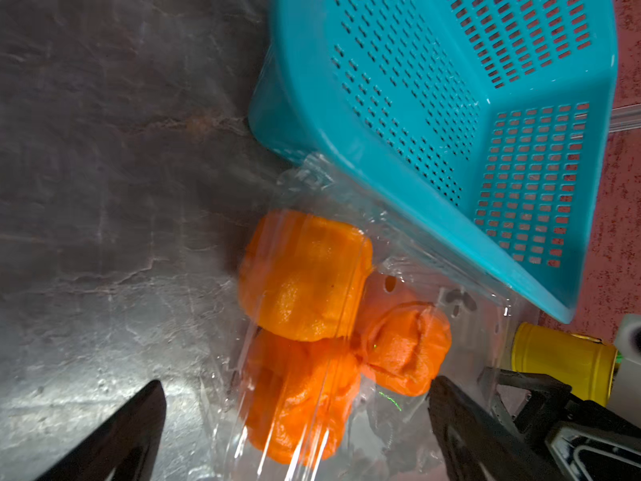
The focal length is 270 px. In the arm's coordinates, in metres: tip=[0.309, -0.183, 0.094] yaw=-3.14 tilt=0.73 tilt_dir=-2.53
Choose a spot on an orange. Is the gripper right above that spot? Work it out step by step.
Orange: pixel (299, 378)
Spot straight below the gripper: (216, 319)
Offset right in the picture ~ 0.020 m
Offset up in the picture ~ -0.015 m
Picture right, in the arm's axes = (cos(yaw), sin(yaw)) = (cos(-3.14), sin(-3.14)) = (-1.000, -0.002)
Picture up, in the arm's axes = (-sin(yaw), cos(yaw)) = (0.002, -1.000)
Move = offset right * picture right + offset up * picture up = 0.020 * (-1.000, -0.002) + (-0.015) * (0.002, -1.000) = (-0.020, 0.015) m
Target = tip + move = (0.309, -0.183) + (-0.020, 0.015) = (0.289, -0.168) m
Distance to move = sqrt((-0.020)**2 + 0.015**2) = 0.025 m
Lined up (within 0.02 m)? 0.025 >= 0.02, so no
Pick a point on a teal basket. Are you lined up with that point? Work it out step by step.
Teal basket: pixel (454, 99)
Spot straight below the gripper: (216, 319)
Offset right in the picture ~ 0.258 m
Offset up in the picture ~ 0.174 m
Picture right, in the arm's axes = (cos(yaw), sin(yaw)) = (cos(-3.14), sin(-3.14)) = (-1.000, -0.002)
Picture up, in the arm's axes = (-sin(yaw), cos(yaw)) = (0.002, -1.000)
Move = offset right * picture right + offset up * picture up = 0.258 * (-1.000, -0.002) + 0.174 * (0.002, -1.000) = (-0.258, -0.175) m
Target = tip + move = (0.309, -0.183) + (-0.258, -0.175) = (0.051, -0.358) m
Distance to move = sqrt((-0.258)**2 + (-0.175)**2) = 0.312 m
Lined up (within 0.02 m)? 0.312 >= 0.02, so no
